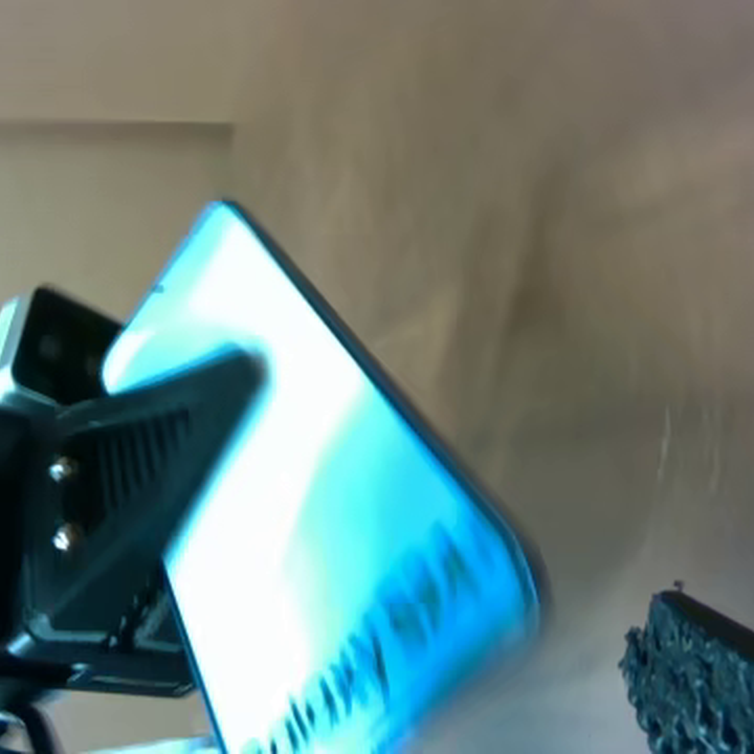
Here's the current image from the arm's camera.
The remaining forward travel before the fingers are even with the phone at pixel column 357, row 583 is 2.3 centimetres.
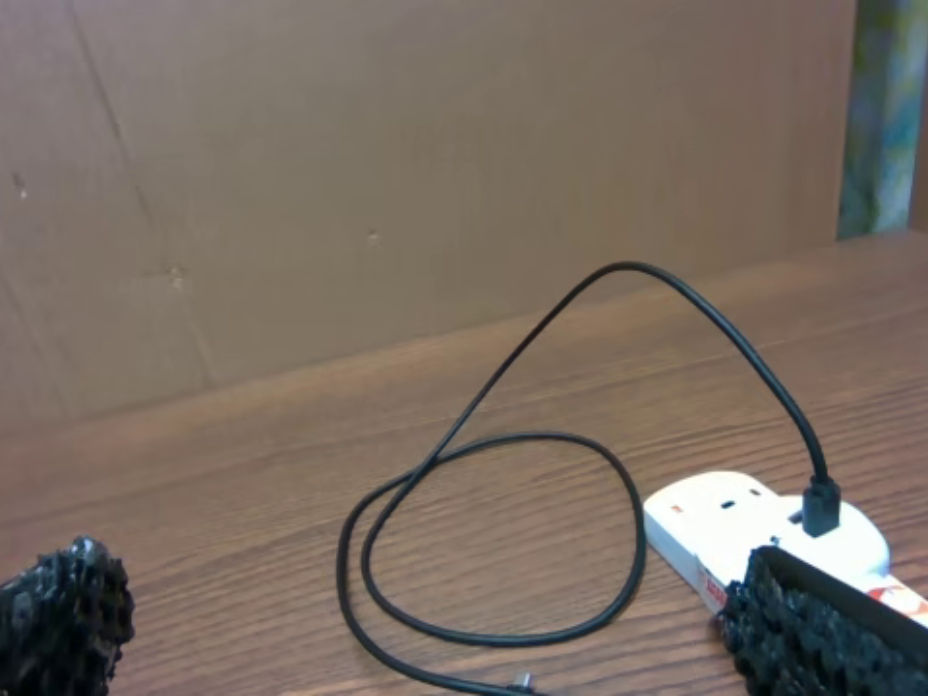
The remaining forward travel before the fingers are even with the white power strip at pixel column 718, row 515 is 17.7 centimetres.
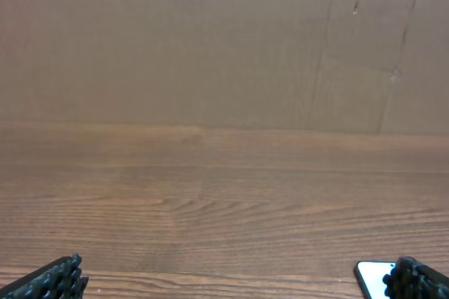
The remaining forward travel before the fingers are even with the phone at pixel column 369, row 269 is 15.6 centimetres.
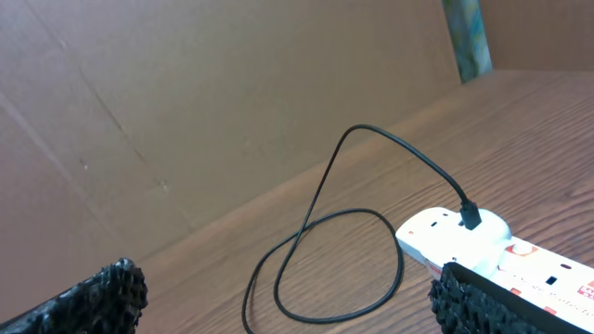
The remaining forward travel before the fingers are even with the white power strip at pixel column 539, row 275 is 10.0 centimetres.
